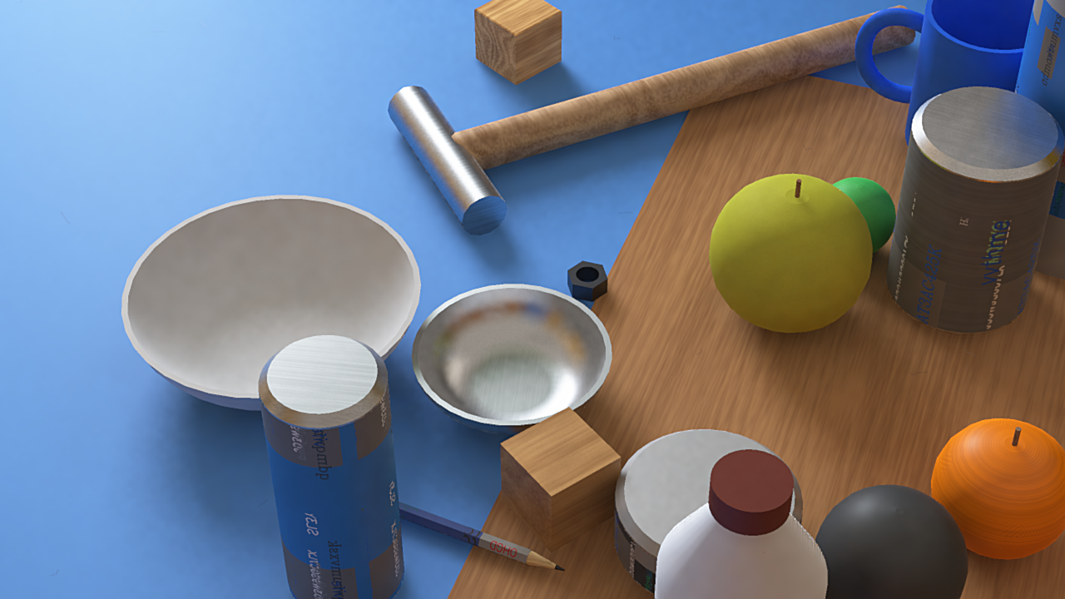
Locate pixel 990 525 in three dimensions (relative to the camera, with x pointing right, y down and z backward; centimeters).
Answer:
(20.2, 10.0, -81.9)

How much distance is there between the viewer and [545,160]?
3.505 ft

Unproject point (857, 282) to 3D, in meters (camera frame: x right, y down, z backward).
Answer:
(0.162, -0.009, -0.926)

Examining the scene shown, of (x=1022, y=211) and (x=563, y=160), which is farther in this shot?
(x=563, y=160)

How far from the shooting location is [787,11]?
1177 millimetres

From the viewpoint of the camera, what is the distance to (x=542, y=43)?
3.663ft

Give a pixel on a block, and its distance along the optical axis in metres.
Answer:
[559,478], 0.838 metres

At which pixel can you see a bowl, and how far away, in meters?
(265, 290), 0.982 meters

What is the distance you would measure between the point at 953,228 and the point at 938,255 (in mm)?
21

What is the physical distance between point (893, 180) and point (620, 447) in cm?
26.0

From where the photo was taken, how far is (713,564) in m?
0.68

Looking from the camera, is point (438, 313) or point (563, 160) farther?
point (563, 160)

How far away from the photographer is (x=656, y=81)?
1.08 meters

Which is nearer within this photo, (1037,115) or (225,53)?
(1037,115)

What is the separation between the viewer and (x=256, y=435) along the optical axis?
2.996 feet

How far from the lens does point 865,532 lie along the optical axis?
30.90 inches

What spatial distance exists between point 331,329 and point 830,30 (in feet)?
1.21

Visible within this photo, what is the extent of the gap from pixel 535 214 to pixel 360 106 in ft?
0.47

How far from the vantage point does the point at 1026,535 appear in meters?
0.82
